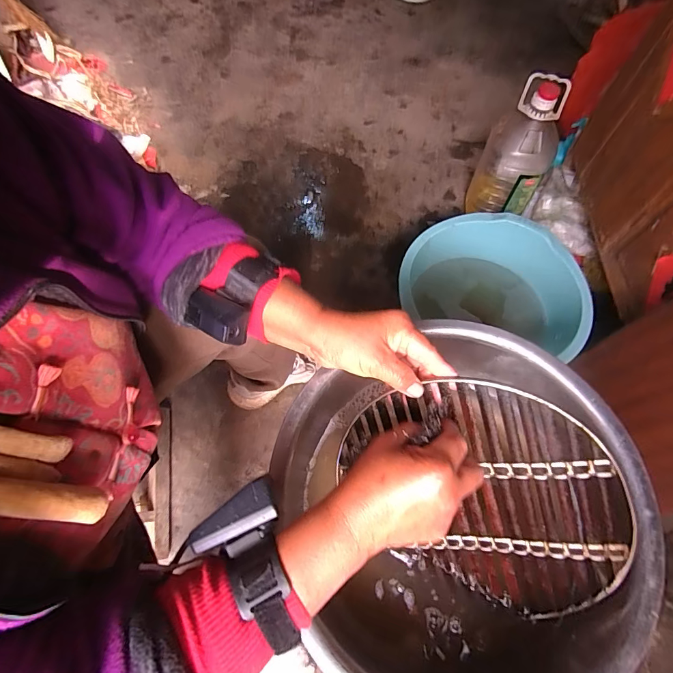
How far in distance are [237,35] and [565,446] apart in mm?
1843

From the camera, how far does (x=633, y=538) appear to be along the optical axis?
331mm

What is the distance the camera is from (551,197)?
973mm

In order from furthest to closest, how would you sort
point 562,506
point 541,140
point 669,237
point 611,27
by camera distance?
1. point 611,27
2. point 541,140
3. point 669,237
4. point 562,506

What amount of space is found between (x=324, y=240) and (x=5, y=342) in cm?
92.1

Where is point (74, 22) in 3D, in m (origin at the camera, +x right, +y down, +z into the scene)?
(-1.059, -1.266, 1.560)

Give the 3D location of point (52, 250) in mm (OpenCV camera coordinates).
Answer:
(-169, -51, 229)

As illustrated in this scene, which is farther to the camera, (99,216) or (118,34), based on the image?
(118,34)

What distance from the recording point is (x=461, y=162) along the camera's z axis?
119.1cm

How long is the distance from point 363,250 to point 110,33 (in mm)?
1429

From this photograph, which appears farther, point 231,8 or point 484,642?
point 231,8

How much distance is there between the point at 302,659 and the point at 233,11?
2125 mm

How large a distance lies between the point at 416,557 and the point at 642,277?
650 millimetres

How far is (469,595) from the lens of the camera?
0.402m

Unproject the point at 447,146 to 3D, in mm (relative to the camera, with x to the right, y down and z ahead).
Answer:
(359, -615, 1251)

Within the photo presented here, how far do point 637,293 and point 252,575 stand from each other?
79.7cm

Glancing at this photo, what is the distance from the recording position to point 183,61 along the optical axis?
1410 millimetres

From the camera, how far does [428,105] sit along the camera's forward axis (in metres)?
1.329

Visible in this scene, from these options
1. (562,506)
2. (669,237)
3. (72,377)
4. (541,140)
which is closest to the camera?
(72,377)

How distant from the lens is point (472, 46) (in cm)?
148.4

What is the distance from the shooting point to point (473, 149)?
1.238 meters

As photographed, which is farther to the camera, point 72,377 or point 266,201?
point 266,201

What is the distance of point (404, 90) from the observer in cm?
136.0
